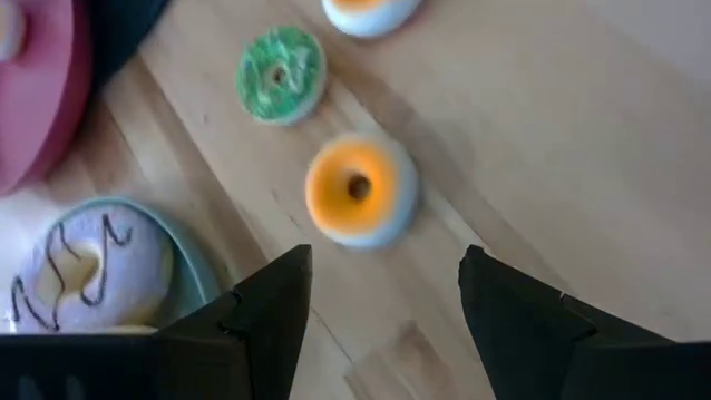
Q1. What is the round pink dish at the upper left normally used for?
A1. Holding or serving food

Q2. Is it the point at (x=269, y=176) or the point at (x=461, y=33) that's closer to the camera?
A2. point at (x=461, y=33)

Q3. What's the distance to the green donut located at (x=281, y=72) from the camera position, in centimeters?
A3. 17.4

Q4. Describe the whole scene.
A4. A black two-fingered gripper is held over a light wooden surface with donut-shaped items on it. One with green icing and one with orange icing lie near the middle, and another with an orange top is cut off at the top edge. On the left, a pale purple donut with dark drizzle sits in a teal dish, below part of a pink dish and something dark.

Q5. Pick the nearer of the loose orange donut located at (x=358, y=189) and the point at (x=668, y=183).
A5. point at (x=668, y=183)

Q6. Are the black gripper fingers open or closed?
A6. Open

Q7. Relative to the camera, is the point at (x=467, y=20) farther off than the point at (x=338, y=65)? Answer yes or no.
A7. no

